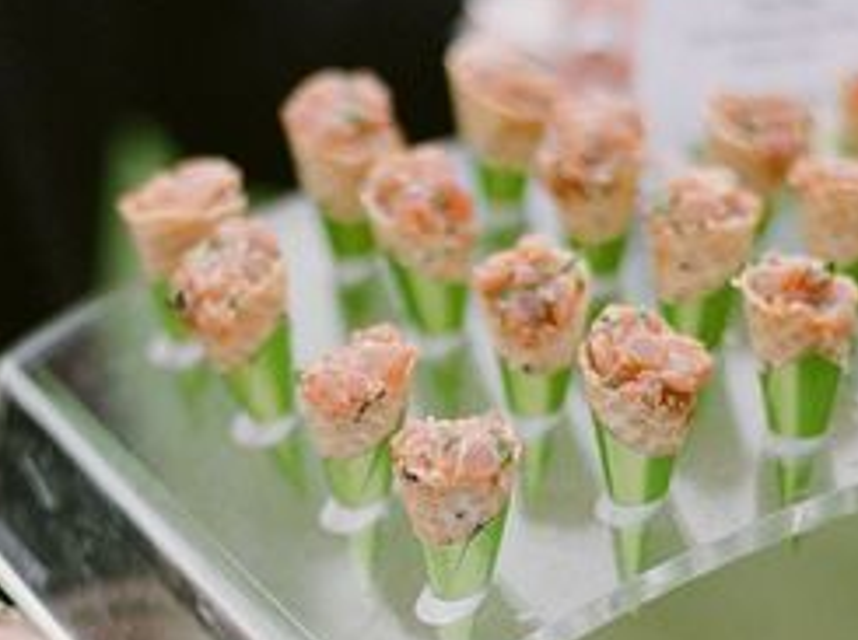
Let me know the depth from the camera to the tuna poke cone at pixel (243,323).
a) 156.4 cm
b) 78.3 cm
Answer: b
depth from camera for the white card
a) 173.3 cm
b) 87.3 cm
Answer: b
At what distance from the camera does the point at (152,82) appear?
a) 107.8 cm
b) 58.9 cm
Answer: a
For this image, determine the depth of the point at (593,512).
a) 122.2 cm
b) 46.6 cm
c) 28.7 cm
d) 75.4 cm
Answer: d
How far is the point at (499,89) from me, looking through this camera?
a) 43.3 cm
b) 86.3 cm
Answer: b
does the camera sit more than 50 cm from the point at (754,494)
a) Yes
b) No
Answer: a
